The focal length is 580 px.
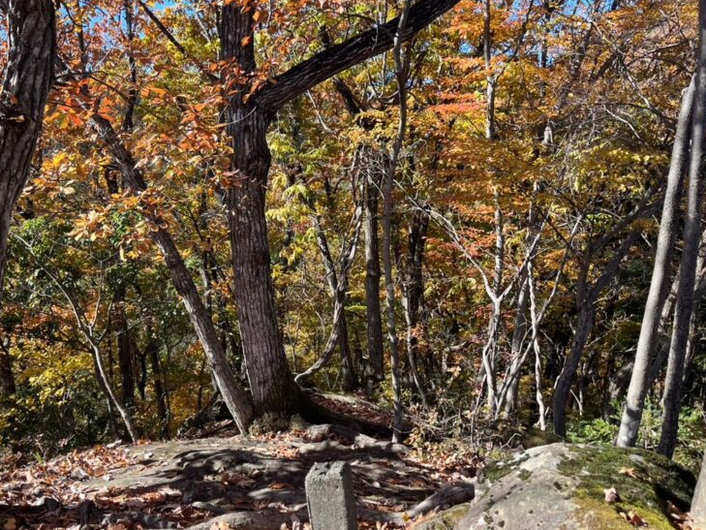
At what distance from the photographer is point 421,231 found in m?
14.2

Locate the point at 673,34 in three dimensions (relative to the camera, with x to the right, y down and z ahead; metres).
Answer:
(4.28, -3.08, 7.90)

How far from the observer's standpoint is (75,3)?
26.4ft

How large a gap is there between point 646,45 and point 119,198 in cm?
742

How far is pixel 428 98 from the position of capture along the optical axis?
11.0 m

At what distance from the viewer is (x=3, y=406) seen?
12975 mm

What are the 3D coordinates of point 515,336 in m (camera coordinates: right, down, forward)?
(2.53, 1.12, 9.03)

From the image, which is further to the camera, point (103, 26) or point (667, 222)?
point (103, 26)

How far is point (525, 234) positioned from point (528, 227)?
1267mm

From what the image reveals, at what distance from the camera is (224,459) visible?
247 inches

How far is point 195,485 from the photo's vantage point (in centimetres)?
562

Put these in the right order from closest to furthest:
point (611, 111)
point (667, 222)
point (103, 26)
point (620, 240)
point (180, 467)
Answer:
point (667, 222) → point (180, 467) → point (611, 111) → point (103, 26) → point (620, 240)

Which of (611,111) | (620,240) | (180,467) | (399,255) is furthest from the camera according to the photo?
(399,255)

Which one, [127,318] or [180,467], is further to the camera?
[127,318]

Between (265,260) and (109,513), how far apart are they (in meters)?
3.55

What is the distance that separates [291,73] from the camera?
22.9ft

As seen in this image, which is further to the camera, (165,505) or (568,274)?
(568,274)

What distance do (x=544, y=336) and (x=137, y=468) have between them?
12.5m

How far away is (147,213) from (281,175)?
18.2ft

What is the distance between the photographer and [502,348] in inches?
454

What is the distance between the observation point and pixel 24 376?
12.7 meters

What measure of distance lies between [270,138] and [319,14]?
5.70 metres

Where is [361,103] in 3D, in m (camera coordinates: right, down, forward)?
(0.18, -3.46, 12.44)
